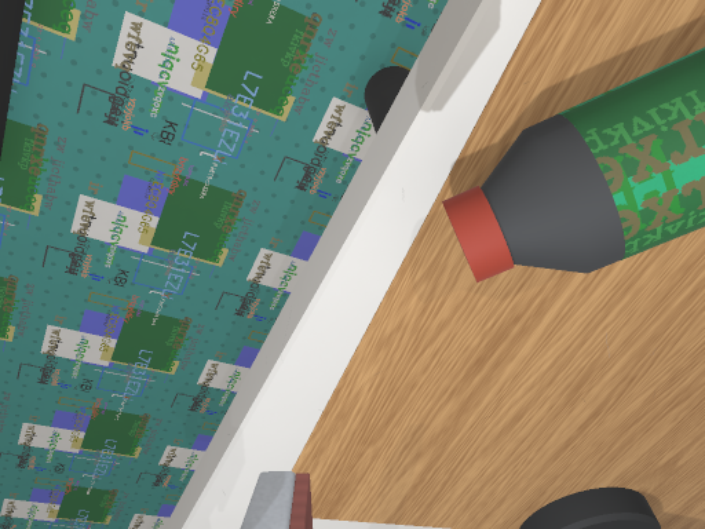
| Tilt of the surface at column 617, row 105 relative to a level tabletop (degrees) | 88 |
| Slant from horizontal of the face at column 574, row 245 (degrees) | 31 |
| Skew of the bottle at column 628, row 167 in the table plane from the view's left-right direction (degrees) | 24 |
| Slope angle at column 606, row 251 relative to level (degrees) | 12 |
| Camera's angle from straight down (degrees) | 40 |
